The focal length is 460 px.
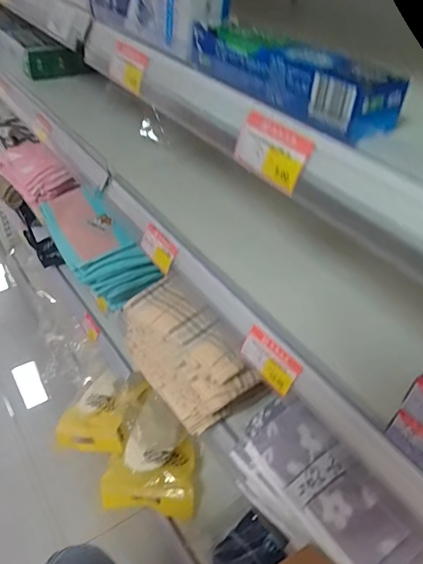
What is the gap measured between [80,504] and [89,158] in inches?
31.82

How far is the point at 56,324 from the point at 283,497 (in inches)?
36.72

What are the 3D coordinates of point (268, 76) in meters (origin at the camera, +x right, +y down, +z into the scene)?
(0.040, -0.146, 0.343)

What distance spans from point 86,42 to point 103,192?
0.203 meters

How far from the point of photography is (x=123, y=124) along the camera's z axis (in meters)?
0.870

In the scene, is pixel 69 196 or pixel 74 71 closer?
pixel 69 196

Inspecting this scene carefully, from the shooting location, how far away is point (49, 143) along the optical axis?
842mm

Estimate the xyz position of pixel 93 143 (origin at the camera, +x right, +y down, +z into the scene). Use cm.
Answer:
(-22.0, -25.5, 86.7)

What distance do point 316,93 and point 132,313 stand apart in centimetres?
39.4

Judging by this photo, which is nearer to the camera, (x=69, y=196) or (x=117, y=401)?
(x=69, y=196)

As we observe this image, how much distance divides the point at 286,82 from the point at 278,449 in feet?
1.193

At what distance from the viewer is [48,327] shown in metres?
1.250

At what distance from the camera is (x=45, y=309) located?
1.326 m

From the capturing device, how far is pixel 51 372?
1.207m

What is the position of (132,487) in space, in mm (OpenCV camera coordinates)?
(-173, 450, 986)

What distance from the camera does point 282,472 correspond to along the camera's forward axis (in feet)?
1.600

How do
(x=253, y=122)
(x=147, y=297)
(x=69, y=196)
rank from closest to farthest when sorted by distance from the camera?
(x=253, y=122) → (x=147, y=297) → (x=69, y=196)

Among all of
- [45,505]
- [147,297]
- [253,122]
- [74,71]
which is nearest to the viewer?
[253,122]

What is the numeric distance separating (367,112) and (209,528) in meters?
0.865

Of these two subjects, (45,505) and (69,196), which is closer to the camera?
(69,196)

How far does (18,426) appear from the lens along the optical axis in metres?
1.495

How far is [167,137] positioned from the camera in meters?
0.732

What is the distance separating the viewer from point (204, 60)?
15.60 inches
